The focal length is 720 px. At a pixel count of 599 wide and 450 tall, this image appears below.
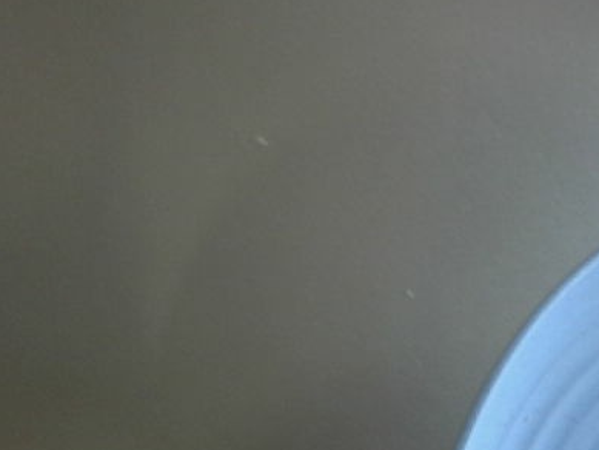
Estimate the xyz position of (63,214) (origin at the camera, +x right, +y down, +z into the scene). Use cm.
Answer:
(-6.7, -0.3, 21.4)

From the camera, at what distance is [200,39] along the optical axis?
0.234 meters

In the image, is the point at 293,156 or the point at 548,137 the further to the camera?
the point at 548,137

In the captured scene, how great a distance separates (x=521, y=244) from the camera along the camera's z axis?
254mm

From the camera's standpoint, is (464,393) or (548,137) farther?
(548,137)

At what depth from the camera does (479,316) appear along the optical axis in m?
0.244

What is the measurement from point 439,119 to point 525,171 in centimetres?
3.8

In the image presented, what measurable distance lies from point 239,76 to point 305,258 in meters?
0.061

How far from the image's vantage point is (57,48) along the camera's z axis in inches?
8.71

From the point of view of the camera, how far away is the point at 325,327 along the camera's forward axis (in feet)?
0.750

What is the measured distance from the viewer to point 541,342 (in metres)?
0.166

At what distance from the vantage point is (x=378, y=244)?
23.8cm

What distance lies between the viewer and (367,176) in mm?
241

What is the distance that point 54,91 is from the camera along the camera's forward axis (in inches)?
8.62

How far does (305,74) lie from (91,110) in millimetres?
68

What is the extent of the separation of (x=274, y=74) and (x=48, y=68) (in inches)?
2.65

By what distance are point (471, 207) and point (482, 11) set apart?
74mm

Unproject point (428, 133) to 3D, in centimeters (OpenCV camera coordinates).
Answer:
(4.5, -3.2, 25.0)

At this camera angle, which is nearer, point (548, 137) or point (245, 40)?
point (245, 40)

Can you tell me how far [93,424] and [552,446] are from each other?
0.127 meters

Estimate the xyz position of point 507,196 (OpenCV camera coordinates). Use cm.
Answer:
(7.5, -1.0, 25.5)
